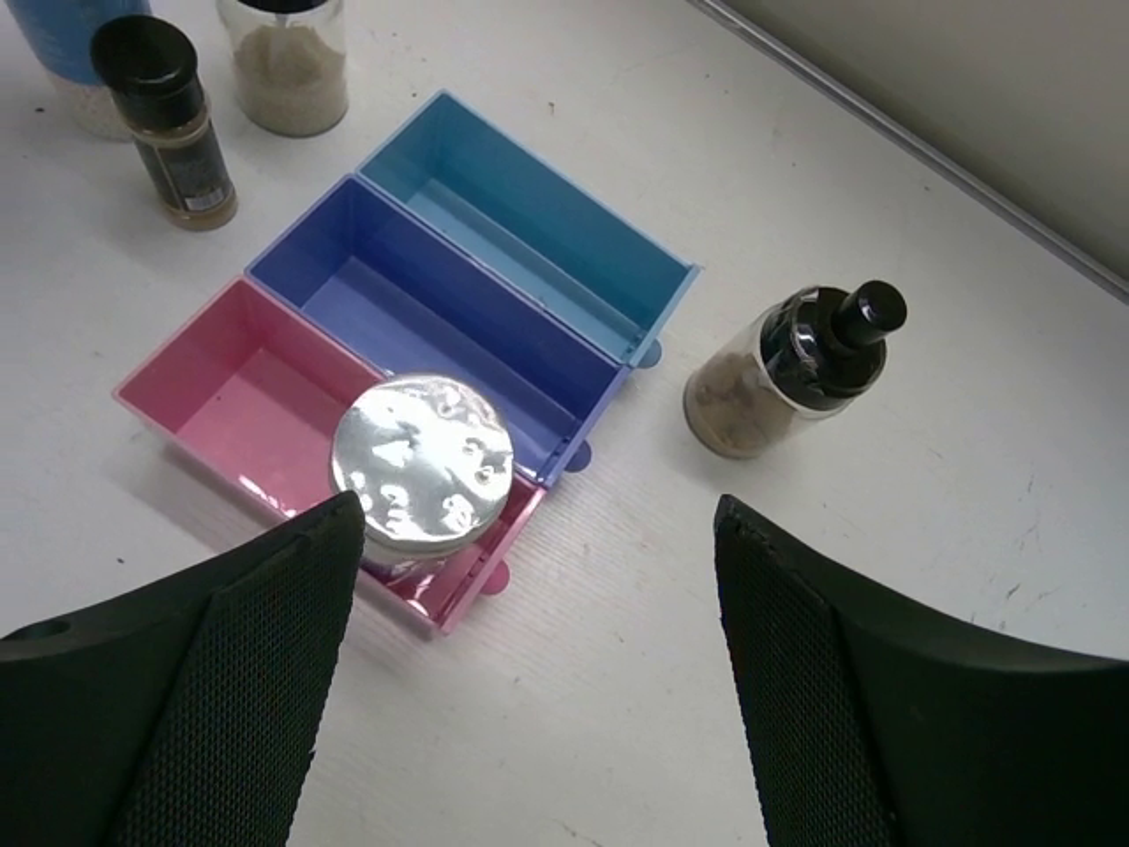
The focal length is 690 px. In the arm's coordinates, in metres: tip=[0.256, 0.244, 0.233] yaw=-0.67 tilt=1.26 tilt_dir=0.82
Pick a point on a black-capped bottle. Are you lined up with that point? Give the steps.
Black-capped bottle: pixel (143, 57)
Where the gripper would land if it went straight down: (465, 597)
Gap right in the image: about -0.151 m
Gap up in the image: about 0.213 m
Image right, in the arm's axes = (cos(yaw), sin(yaw)) = (cos(-0.67), sin(-0.67)) = (0.784, -0.621)
Image up, in the arm's axes = (-sin(yaw), cos(yaw)) = (0.621, 0.784)
Move = gap right * image right + gap up * image up = -0.151 * (0.784, -0.621) + 0.213 * (0.621, 0.784) = (0.014, 0.261) m
New position = tip + move = (0.256, 0.244) + (0.014, 0.261) = (0.270, 0.505) m
Length of the move = sqrt(0.014^2 + 0.261^2) = 0.261 m
Lined up (within 0.02 m)? 0.261 >= 0.02, so no
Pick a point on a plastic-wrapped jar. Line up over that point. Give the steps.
Plastic-wrapped jar: pixel (288, 43)
Where the gripper would land if it went straight down: (465, 597)
Gap right in the image: about -0.106 m
Gap up in the image: about 0.273 m
Image right, in the arm's axes = (cos(yaw), sin(yaw)) = (cos(-0.67), sin(-0.67)) = (0.784, -0.621)
Image up, in the arm's axes = (-sin(yaw), cos(yaw)) = (0.621, 0.784)
Move = gap right * image right + gap up * image up = -0.106 * (0.784, -0.621) + 0.273 * (0.621, 0.784) = (0.086, 0.280) m
New position = tip + move = (0.256, 0.244) + (0.086, 0.280) = (0.342, 0.524) m
Length of the move = sqrt(0.086^2 + 0.280^2) = 0.293 m
Lined up already (within 0.02 m)? 0.293 >= 0.02, so no
